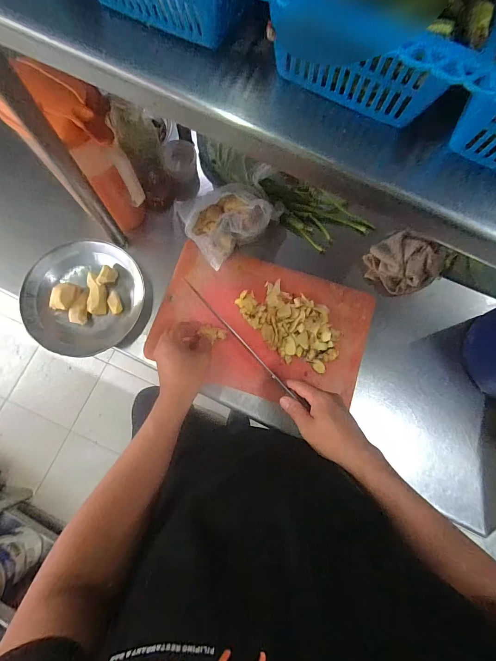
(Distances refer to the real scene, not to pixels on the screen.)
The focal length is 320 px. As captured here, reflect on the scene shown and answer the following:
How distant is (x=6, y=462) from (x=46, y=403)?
9.33 inches

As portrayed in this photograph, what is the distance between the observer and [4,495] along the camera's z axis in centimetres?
115.8

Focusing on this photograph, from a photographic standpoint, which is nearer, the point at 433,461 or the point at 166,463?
the point at 166,463

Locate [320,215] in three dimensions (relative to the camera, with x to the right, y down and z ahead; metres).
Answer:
(0.135, -0.215, 0.592)

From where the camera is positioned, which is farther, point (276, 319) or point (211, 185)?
point (211, 185)

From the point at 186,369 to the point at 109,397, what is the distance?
3.221ft

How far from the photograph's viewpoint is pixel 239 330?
551mm

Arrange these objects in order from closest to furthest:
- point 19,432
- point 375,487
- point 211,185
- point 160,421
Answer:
1. point 375,487
2. point 160,421
3. point 211,185
4. point 19,432

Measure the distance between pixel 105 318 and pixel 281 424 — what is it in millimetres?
351

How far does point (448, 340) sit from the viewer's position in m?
0.557

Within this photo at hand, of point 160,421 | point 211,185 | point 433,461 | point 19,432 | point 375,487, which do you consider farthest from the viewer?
point 19,432

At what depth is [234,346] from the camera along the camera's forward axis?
53.4 cm

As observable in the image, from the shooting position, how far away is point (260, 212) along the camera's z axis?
538 mm

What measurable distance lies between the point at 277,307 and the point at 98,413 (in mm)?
1029

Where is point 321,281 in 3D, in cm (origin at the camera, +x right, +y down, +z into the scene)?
(13.6, -9.1, 58.3)

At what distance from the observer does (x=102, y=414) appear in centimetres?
126.1

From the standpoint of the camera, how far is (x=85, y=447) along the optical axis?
1.227m

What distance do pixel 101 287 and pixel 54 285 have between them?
0.259 ft

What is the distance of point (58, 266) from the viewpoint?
538 mm

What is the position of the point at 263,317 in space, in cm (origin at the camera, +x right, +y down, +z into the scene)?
(2.6, -2.3, 55.5)

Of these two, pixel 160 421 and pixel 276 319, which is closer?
pixel 160 421

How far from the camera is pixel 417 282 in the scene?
56.2cm

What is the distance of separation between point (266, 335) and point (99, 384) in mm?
989
